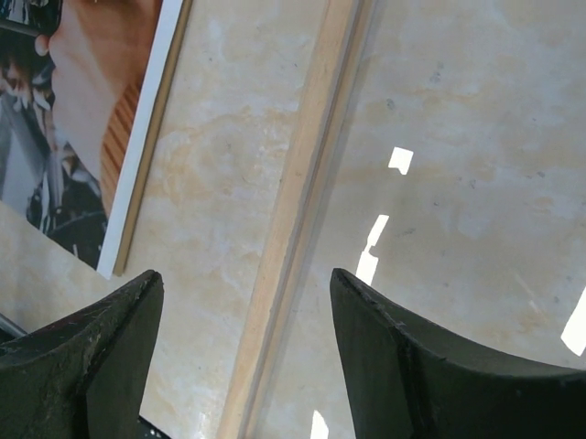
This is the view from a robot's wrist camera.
Moving straight along its axis, the tool tip reaches the level of the pane located at column 500, row 91 after 8.5 centimeters.
In this image, the pane located at column 500, row 91 sits on the gripper's right.
